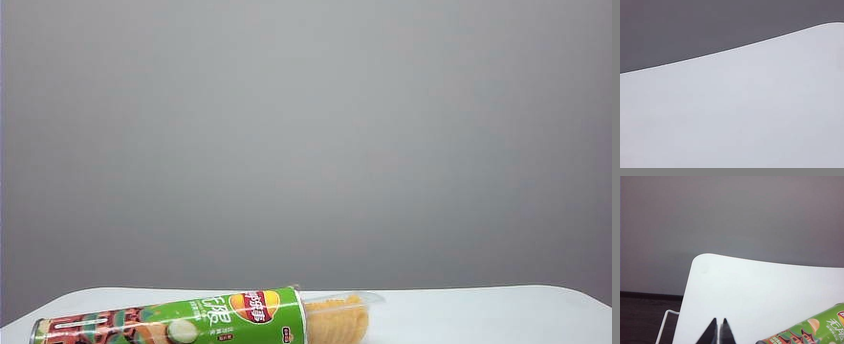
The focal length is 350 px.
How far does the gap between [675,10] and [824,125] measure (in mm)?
580

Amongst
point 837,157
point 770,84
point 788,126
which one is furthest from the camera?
point 770,84

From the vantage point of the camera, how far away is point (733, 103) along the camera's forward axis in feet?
1.364

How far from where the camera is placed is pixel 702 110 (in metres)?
0.426

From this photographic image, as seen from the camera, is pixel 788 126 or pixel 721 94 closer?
pixel 788 126

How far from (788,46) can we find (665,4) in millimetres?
460

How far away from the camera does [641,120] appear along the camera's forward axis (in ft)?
1.469

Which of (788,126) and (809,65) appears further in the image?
(809,65)

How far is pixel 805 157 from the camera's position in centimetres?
33.3

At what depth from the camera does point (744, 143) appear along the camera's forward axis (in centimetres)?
37.0

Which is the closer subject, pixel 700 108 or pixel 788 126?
pixel 788 126

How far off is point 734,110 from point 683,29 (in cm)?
51.4

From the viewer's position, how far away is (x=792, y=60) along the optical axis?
1.432 feet

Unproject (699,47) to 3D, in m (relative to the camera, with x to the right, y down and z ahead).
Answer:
(-0.086, -0.095, 0.915)

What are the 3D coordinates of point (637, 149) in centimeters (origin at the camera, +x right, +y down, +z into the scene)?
(-10.8, 7.5, 41.1)

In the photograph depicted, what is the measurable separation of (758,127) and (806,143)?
0.187 ft

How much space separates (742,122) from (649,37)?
587 mm

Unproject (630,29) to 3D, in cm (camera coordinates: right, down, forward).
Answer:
(-25.8, -14.0, 89.8)

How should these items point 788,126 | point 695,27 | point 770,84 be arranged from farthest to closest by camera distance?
point 695,27, point 770,84, point 788,126

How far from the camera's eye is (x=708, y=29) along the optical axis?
34.17 inches

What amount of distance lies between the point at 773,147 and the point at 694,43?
0.596m

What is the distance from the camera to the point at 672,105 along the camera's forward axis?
449mm

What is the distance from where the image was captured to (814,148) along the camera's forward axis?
33.7 cm
